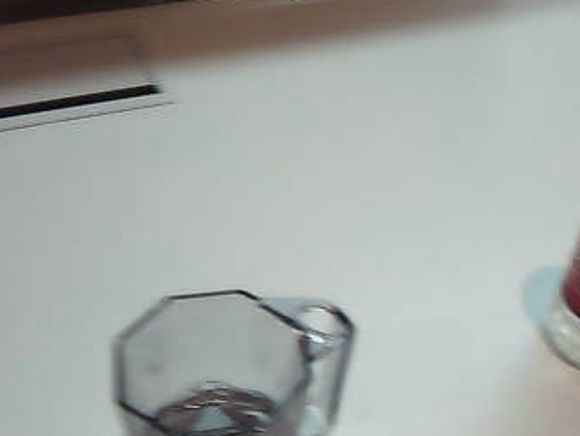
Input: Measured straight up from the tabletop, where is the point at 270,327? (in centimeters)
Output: 9.3
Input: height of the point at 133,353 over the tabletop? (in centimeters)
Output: 9.5
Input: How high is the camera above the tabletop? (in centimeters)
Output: 35.7
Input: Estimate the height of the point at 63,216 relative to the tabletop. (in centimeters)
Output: 0.0
